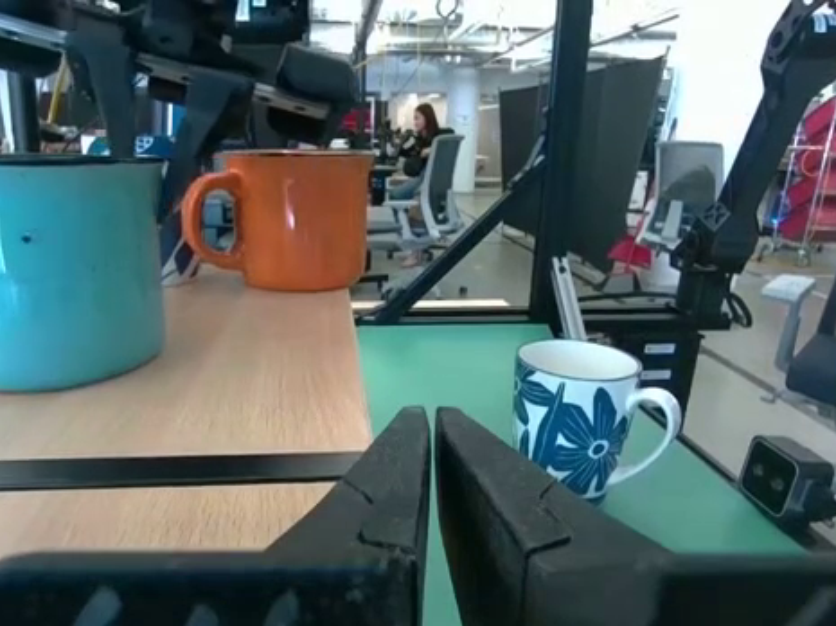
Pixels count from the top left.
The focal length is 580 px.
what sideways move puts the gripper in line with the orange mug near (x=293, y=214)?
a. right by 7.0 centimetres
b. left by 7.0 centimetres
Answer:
b
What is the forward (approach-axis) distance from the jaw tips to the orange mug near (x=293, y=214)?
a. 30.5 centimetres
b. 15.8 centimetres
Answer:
a
